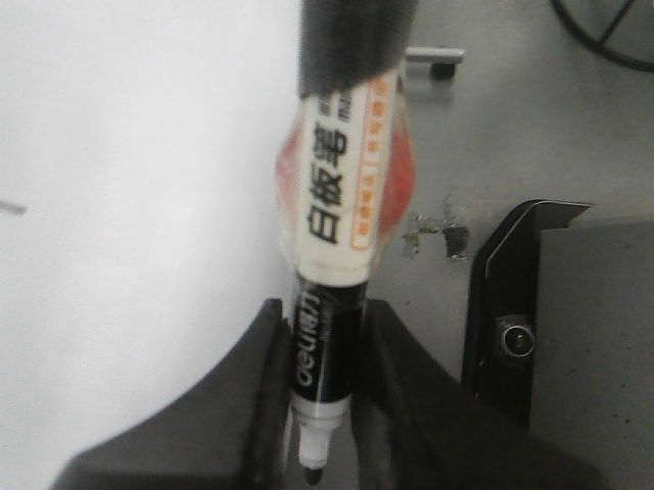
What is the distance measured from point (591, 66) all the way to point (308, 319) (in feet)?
3.86

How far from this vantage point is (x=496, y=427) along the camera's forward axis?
6.5 cm

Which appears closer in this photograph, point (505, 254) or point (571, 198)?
point (505, 254)

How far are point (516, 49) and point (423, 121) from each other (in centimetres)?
25.5

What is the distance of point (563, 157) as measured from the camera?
1.03m

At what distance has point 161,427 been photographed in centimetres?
6.1

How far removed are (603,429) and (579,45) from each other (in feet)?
2.66

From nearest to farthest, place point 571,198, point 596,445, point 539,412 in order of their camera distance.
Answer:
point 596,445 → point 539,412 → point 571,198

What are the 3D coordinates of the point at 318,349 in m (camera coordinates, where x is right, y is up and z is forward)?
(-0.002, -0.023, 0.091)

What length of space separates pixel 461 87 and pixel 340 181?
1.10 meters

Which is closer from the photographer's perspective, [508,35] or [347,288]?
[347,288]

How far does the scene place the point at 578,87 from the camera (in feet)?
3.48

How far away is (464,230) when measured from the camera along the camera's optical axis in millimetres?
1028

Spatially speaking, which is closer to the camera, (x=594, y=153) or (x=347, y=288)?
(x=347, y=288)

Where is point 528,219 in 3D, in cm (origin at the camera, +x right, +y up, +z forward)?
(35.9, 0.4, 90.0)

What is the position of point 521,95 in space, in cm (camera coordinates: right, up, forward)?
(41.3, 27.1, 107.5)

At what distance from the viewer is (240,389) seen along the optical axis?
0.235ft

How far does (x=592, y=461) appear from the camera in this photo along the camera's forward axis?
61.9cm

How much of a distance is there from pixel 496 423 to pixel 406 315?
97.0 centimetres

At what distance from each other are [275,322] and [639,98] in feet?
3.87

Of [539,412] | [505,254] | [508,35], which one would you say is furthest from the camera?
[508,35]

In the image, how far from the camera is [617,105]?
3.421 ft

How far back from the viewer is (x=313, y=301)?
8.9 centimetres
